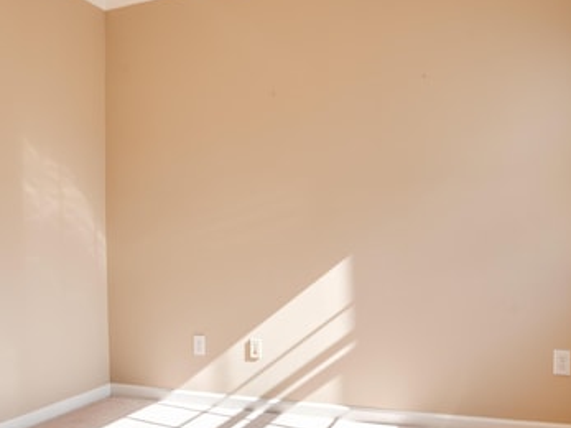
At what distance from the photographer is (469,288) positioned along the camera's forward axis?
8.17 ft

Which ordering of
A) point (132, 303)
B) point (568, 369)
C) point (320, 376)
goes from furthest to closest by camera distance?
1. point (132, 303)
2. point (320, 376)
3. point (568, 369)

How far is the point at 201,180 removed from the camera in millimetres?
3138

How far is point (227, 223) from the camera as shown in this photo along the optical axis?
10.0 feet

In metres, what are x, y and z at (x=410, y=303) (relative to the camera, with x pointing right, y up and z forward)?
(0.66, -0.47, 2.60)

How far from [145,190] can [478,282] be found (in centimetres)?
207

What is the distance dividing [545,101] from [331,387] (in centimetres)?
184

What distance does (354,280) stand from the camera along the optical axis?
8.95 ft

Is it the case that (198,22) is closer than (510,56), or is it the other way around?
(510,56)

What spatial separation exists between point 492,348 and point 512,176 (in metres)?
0.85

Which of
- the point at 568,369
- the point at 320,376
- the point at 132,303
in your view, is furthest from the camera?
the point at 132,303

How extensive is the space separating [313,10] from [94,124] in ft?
5.09

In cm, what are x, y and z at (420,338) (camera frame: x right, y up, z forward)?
(70, -64, 258)

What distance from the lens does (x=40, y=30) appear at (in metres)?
3.04

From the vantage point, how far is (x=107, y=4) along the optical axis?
3456 millimetres

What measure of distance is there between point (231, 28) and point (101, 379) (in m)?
2.31

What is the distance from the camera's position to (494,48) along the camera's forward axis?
248cm

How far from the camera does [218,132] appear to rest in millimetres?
3098

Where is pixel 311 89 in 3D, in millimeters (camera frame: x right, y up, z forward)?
(155, 687, 2853)

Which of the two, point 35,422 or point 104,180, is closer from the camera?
point 35,422

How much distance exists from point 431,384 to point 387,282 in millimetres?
566

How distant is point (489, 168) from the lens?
97.3 inches

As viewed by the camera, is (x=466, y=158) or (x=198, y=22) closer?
(x=466, y=158)
